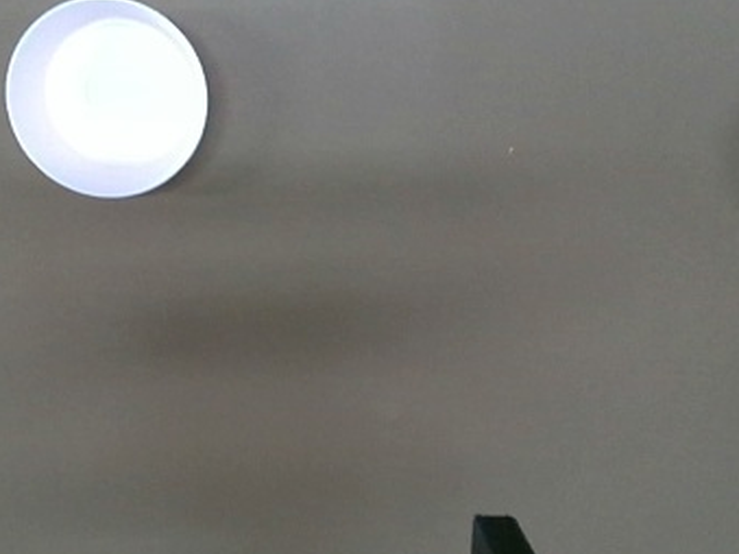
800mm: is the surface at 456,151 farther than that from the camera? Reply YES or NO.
NO
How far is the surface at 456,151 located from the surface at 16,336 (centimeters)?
32.4cm
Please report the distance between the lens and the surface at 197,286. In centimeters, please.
56.7cm
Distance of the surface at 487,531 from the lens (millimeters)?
148mm
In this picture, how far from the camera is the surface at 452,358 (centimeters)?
60.1cm
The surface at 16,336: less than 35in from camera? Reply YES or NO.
YES
